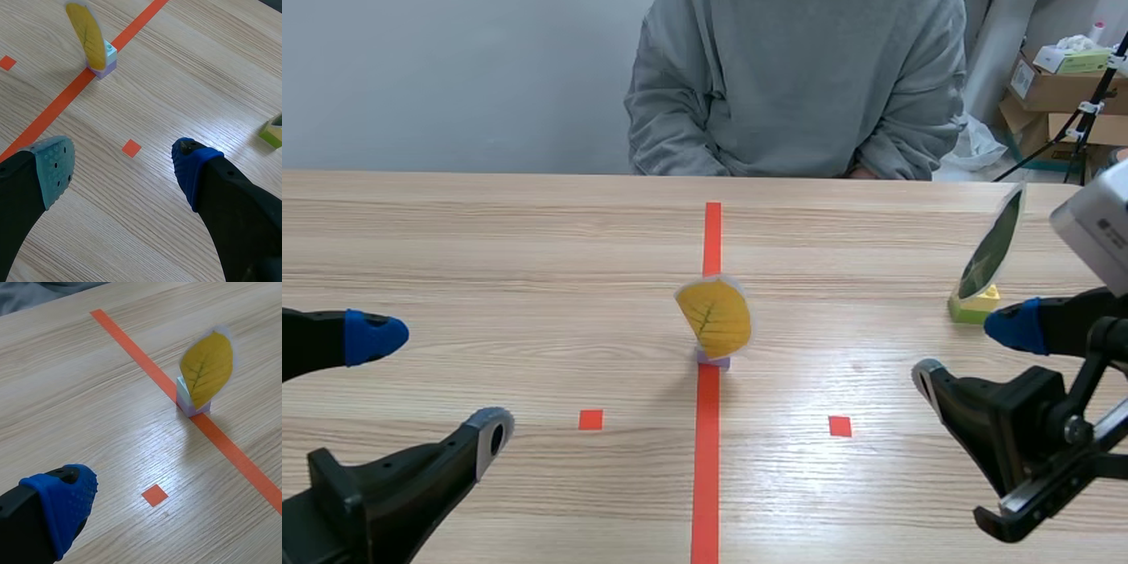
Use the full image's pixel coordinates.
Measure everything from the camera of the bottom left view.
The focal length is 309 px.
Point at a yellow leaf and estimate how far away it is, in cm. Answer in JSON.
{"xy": [206, 367], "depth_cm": 31.3}
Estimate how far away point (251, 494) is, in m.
0.323
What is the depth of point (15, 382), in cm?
38.9
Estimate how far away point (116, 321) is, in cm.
46.3
